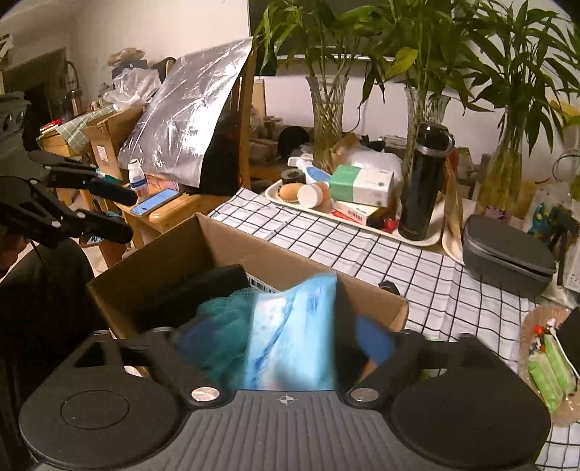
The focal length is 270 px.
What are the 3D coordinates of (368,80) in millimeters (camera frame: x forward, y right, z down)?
(553, 201, -424)

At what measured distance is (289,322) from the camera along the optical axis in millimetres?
207

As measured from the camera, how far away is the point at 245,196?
0.684 m

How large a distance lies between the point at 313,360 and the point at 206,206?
0.721m

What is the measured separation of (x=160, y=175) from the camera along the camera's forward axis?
798 millimetres

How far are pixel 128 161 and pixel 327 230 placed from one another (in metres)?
0.779

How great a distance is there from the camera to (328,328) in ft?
0.651

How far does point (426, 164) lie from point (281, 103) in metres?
1.086

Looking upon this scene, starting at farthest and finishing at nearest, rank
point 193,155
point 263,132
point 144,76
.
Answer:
point 263,132 > point 144,76 > point 193,155

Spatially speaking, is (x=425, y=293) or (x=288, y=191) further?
(x=288, y=191)

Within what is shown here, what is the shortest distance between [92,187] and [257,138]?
1.118 m

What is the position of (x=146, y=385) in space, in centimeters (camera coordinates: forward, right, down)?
(5.4, -3.4, 3.2)

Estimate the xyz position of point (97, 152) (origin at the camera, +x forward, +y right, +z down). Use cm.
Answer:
(97.5, -87.7, -46.1)

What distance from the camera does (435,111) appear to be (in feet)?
1.518

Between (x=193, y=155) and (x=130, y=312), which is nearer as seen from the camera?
(x=130, y=312)

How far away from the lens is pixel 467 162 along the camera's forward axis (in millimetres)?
743

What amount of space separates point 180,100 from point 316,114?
493 mm

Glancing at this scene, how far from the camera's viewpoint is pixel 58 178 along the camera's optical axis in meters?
0.186

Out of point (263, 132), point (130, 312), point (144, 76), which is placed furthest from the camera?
point (263, 132)

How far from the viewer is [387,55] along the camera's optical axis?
0.483 metres

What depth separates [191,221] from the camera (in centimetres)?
31.4

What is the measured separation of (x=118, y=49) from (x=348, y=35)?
7.505 feet

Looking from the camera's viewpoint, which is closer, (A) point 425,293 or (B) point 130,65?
(A) point 425,293
